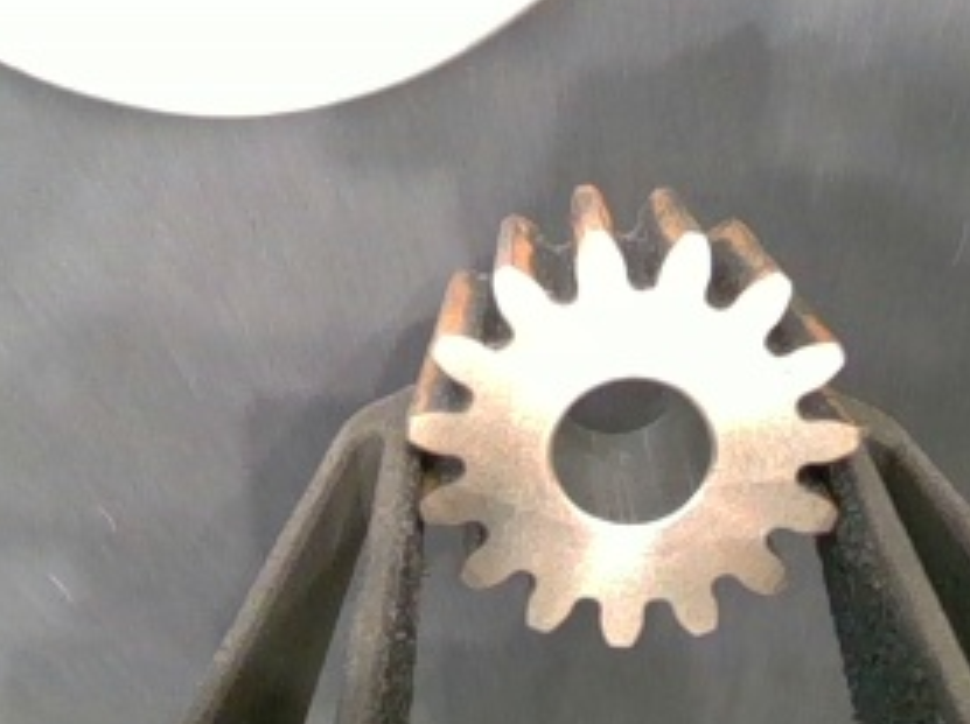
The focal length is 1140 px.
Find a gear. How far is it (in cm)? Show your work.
Position in the image: (677, 334)
Opposite edges: (574, 606), (699, 231)
Size in the image = √((699 − 574)² + (606 − 231)²) = 395 px
Actual size ≈ 3.7 cm
Distance from the camera = focal length × actual size ÷ size in the image = 1140 × 3.7 ÷ 395 = 10.7 cm
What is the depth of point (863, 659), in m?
0.099
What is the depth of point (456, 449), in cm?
10.4
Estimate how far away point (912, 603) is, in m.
0.088
